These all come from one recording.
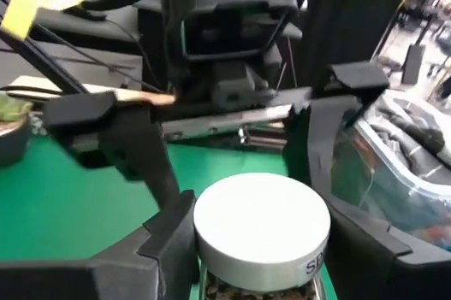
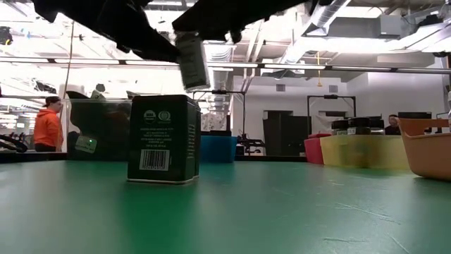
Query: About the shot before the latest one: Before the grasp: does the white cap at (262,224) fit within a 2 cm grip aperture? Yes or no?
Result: No
